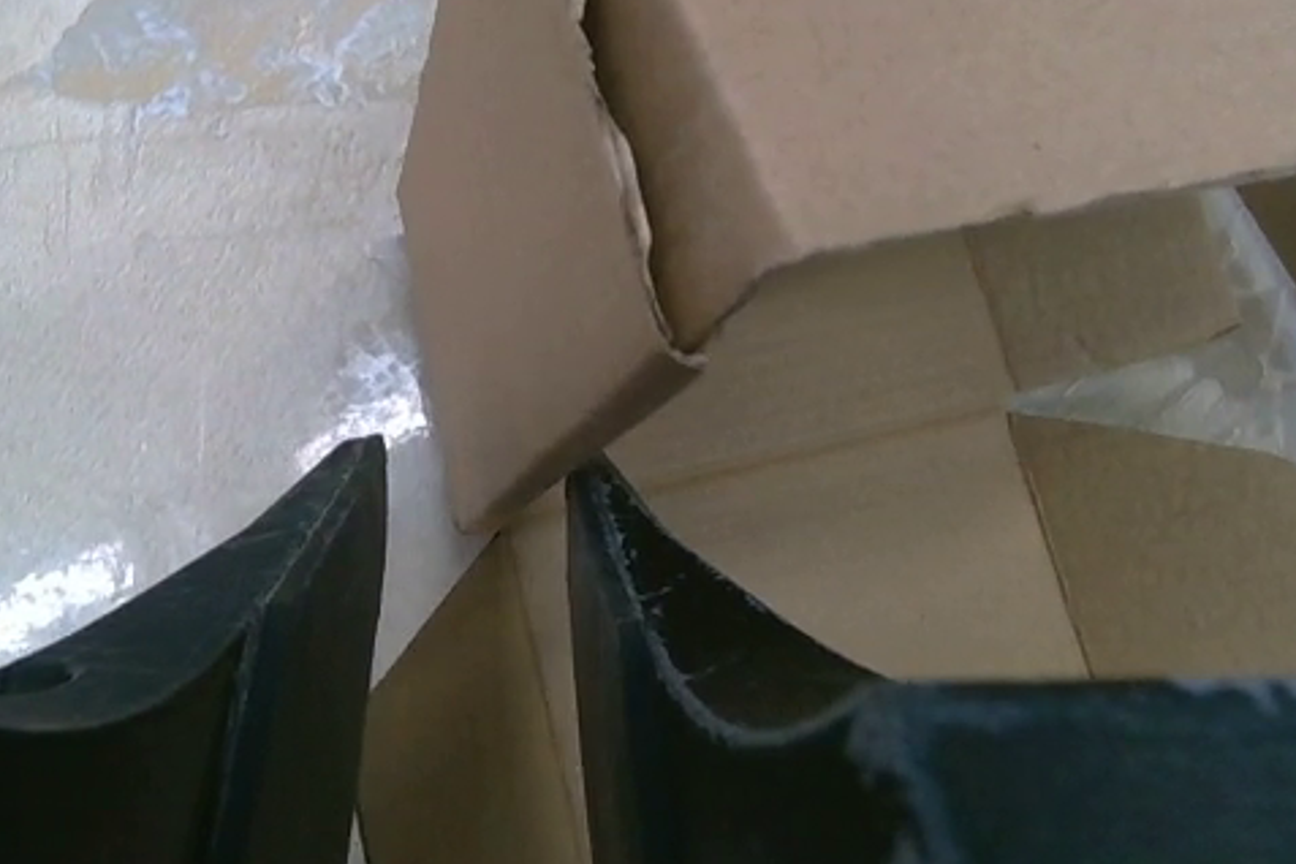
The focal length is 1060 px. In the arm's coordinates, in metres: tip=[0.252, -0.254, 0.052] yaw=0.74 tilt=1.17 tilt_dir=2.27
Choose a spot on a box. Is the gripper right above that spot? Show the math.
Box: at (816, 153)
Spot straight below the gripper: (470, 485)
Error right in the image: about 0.023 m
Error up in the image: about 0.015 m
Image right, in the arm's axes = (cos(yaw), sin(yaw)) = (cos(0.74), sin(0.74)) = (0.738, 0.674)
Image up, in the arm's axes = (-sin(yaw), cos(yaw)) = (-0.674, 0.738)
Move = error right * image right + error up * image up = 0.023 * (0.738, 0.674) + 0.015 * (-0.674, 0.738) = (0.007, 0.027) m
Goal = tip + move = (0.252, -0.254) + (0.007, 0.027) = (0.259, -0.227) m
Length of the move = sqrt(0.007^2 + 0.027^2) = 0.028 m
Lined up (within 0.02 m)? 0.028 >= 0.02, so no
